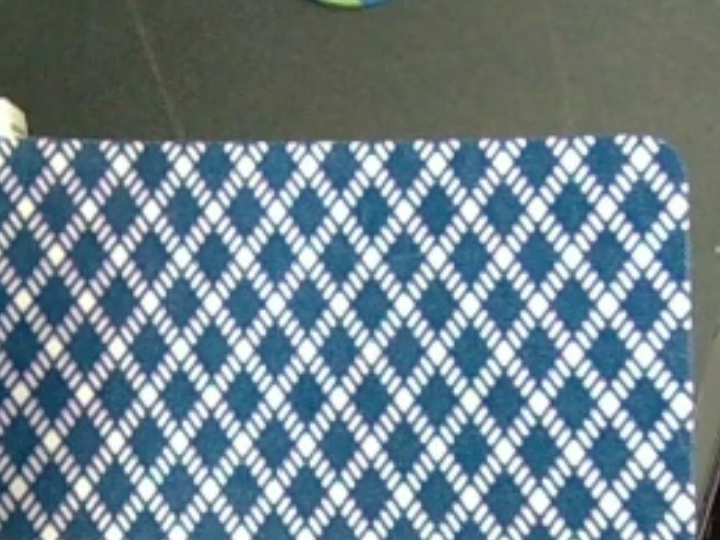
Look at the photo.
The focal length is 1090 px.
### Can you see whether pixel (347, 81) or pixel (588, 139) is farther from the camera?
pixel (347, 81)

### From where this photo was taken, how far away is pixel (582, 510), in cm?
7.1

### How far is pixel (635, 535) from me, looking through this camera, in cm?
7.1

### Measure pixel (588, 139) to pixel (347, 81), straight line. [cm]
18.1

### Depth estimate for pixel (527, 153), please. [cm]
7.3

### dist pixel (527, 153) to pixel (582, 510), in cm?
2.3

